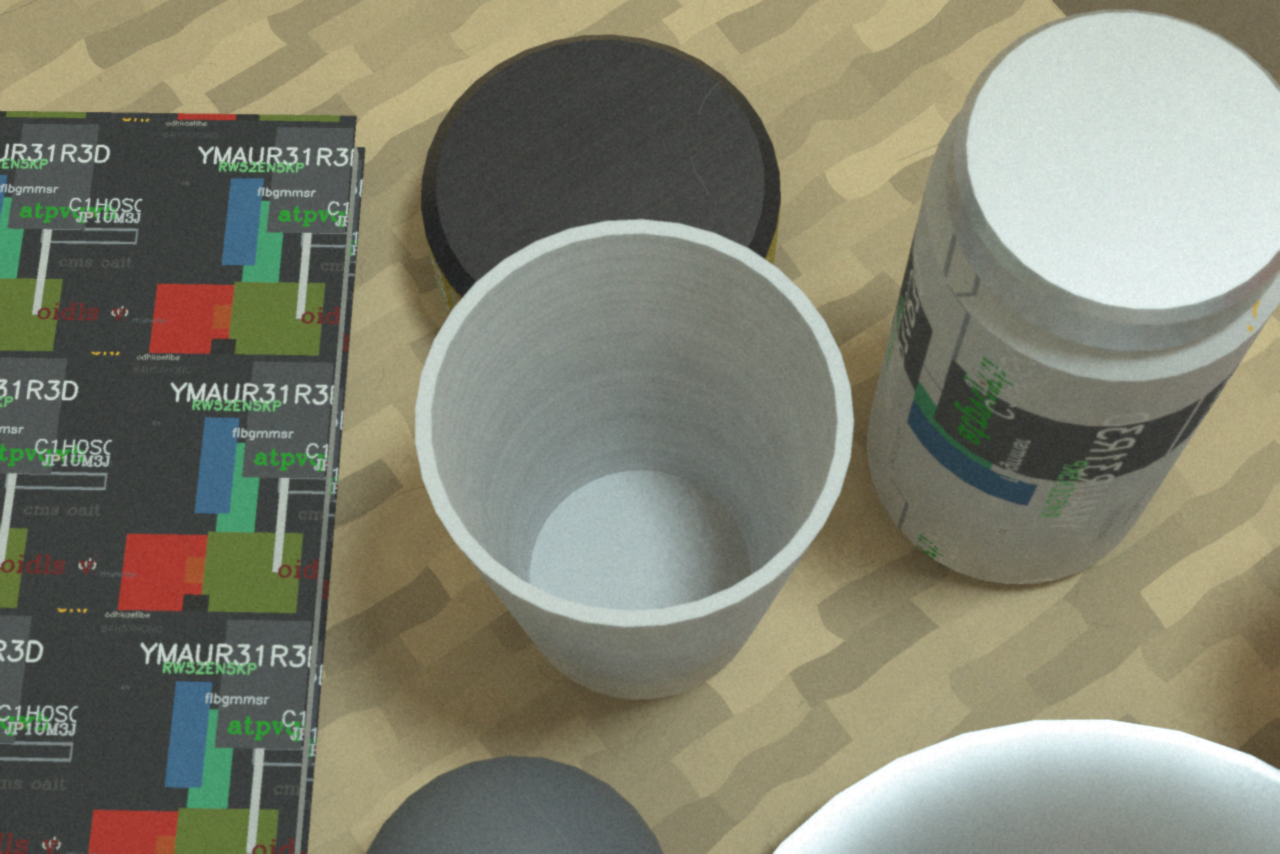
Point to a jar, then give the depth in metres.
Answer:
(1076, 290), 0.345 metres

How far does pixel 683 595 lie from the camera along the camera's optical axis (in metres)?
0.474

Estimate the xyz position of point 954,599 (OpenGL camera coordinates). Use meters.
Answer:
(0.073, -0.040, -0.477)

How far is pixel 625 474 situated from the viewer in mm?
485

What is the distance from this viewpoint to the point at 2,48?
0.536 metres

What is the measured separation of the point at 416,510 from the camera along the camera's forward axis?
487 millimetres

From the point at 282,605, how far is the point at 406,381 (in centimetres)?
6.8

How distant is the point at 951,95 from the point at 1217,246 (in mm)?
188

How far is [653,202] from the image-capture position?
47.7 cm

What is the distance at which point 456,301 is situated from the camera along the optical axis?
480mm

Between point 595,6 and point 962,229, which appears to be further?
point 595,6

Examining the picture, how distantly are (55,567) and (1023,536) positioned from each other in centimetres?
21.7

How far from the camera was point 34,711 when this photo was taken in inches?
17.82

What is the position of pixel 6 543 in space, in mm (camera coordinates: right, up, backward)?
(-144, -27, -467)

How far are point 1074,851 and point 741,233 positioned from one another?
0.515 ft

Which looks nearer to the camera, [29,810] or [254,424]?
[29,810]

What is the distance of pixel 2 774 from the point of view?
448 mm
